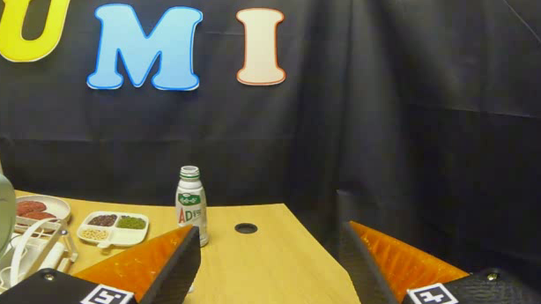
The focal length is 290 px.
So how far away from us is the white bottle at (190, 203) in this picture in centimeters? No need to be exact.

54

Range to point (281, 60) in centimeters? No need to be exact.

94

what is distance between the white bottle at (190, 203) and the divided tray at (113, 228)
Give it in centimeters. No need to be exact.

24

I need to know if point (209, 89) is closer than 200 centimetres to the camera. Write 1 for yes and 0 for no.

1

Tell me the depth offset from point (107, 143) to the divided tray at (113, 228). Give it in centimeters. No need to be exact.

-22

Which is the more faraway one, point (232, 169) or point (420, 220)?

point (232, 169)

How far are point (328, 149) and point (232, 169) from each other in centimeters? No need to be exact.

35

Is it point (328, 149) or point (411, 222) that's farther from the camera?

point (328, 149)

